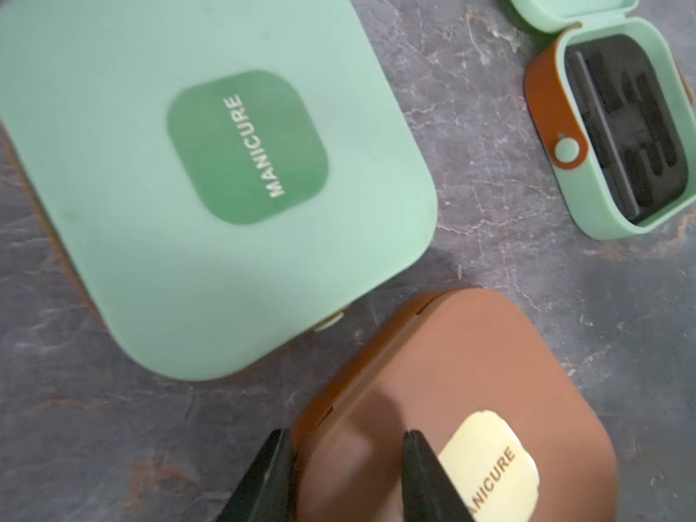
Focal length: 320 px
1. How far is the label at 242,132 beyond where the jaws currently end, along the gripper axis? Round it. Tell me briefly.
4 cm ahead.
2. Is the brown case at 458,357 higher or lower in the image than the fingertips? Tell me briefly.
In the image, the brown case at 458,357 appears higher than the fingertips.
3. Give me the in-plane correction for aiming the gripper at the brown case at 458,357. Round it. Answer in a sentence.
Move the gripper 4 cm right and 2 cm up.
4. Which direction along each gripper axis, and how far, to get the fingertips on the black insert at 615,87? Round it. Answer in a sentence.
You'd move 16 cm right, 10 cm up and 15 cm forward.
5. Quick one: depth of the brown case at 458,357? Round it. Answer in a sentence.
That's 11 cm.
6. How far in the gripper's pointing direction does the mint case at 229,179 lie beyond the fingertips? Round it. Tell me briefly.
Around 3 cm forward.
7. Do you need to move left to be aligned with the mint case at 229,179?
yep
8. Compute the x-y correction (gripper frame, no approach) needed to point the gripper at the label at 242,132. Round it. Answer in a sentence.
Aligning the claw with the label at 242,132 in gripper coordinates takes 3 cm left and 8 cm up.
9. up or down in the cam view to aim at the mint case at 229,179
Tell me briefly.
In the picture, up.
